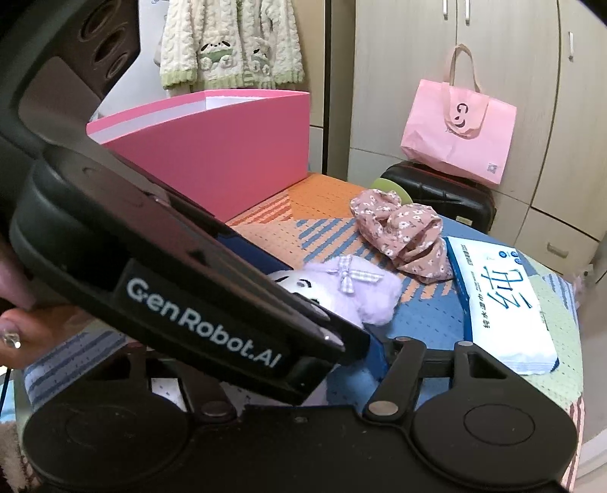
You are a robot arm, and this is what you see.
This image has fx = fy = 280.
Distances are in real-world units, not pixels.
how far away is the spot at (540, 242) from the spot at (467, 231)
Use a full sentence. distance from the spot at (467, 231) to the spot at (540, 242) is roughly 82.4 cm
Between the spot at (371, 173) and the spot at (510, 362), what's the distance? Use a full sentence. From the spot at (371, 173) to the spot at (510, 362) it is 97.9 cm.
camera to the spot at (263, 255) distance pls
Use a full sentence. The distance from the camera to the spot at (263, 255) comes out to 17.3 cm.
